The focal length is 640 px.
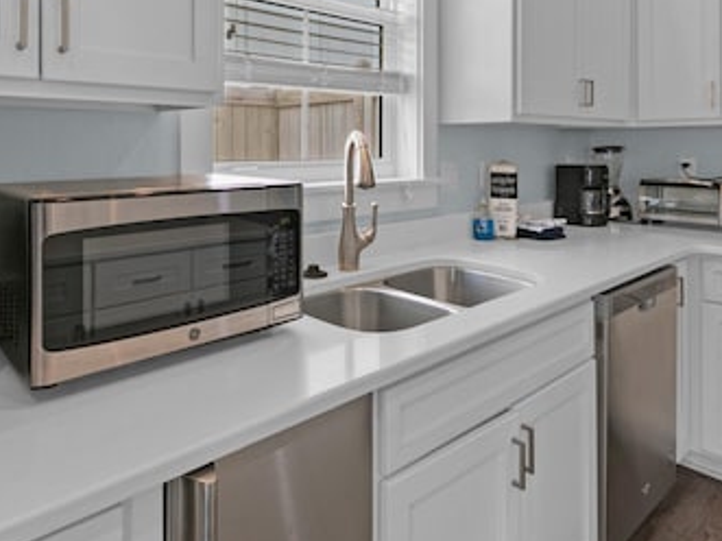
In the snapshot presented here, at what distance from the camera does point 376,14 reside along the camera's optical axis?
7.30 feet

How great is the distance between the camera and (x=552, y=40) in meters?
2.49

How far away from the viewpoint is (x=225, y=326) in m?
1.19

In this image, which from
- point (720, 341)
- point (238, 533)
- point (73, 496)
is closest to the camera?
point (73, 496)

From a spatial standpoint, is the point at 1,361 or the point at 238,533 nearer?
the point at 238,533

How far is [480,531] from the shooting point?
56.9 inches

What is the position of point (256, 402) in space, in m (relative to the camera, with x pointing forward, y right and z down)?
(0.97, -0.16, 0.20)

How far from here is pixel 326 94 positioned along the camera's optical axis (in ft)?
7.12

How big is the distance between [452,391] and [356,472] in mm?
304

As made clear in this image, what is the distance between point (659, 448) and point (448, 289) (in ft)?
3.07

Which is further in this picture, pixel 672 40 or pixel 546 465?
pixel 672 40

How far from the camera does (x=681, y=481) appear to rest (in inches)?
106

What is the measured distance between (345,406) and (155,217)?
0.45 m

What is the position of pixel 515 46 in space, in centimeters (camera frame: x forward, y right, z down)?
(229, 54, -80)

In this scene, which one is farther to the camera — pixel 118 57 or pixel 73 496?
pixel 118 57

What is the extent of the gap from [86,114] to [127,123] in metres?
0.10

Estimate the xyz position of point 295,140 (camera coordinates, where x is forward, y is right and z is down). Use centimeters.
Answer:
(208, -22, -43)

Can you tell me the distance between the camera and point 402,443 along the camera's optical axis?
1.21 meters

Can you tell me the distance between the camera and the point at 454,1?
7.89 ft

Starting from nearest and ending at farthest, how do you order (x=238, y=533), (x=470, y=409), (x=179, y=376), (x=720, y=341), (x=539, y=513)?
(x=238, y=533) < (x=179, y=376) < (x=470, y=409) < (x=539, y=513) < (x=720, y=341)

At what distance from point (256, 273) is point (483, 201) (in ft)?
5.31

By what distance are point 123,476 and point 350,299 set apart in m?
1.05

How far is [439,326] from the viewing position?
138 cm
